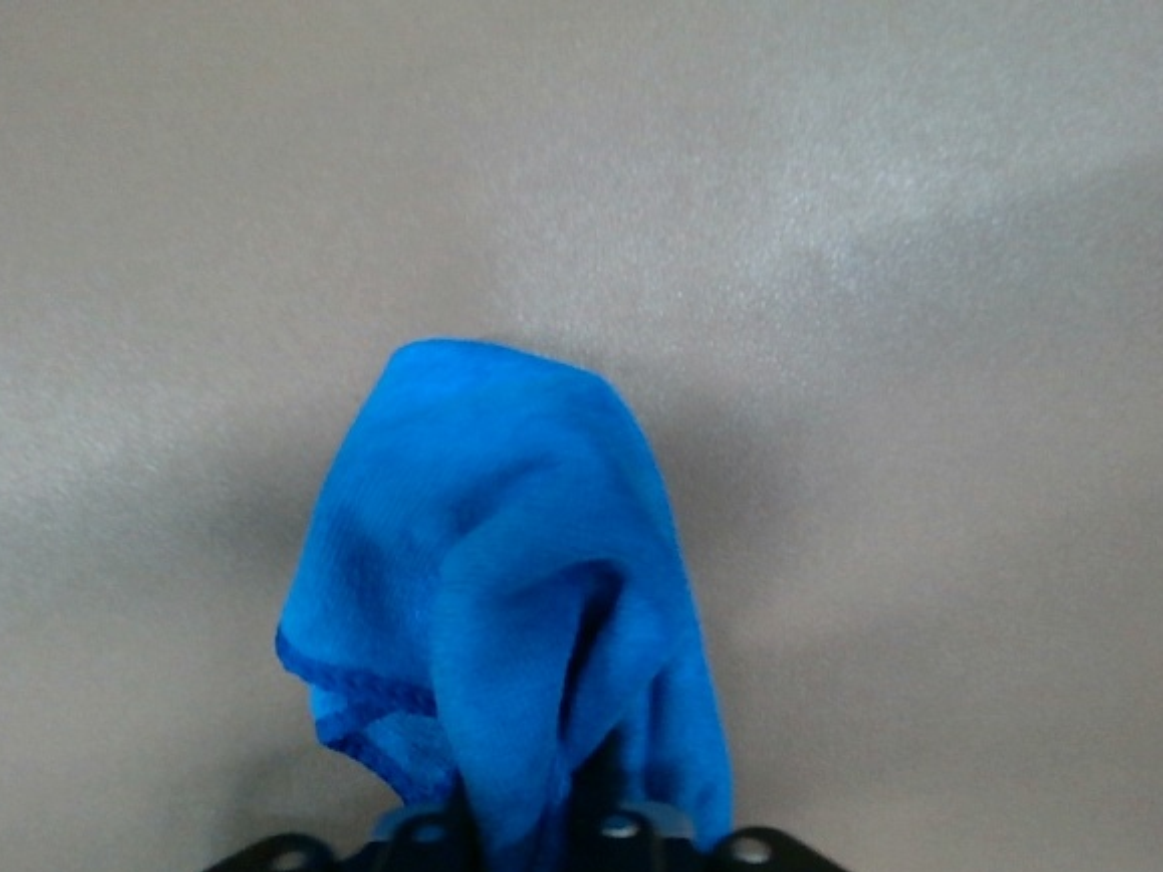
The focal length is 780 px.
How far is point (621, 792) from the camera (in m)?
0.134
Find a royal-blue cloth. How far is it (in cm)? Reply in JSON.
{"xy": [489, 617], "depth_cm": 12.3}
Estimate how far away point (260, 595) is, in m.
0.150
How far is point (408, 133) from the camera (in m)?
0.138
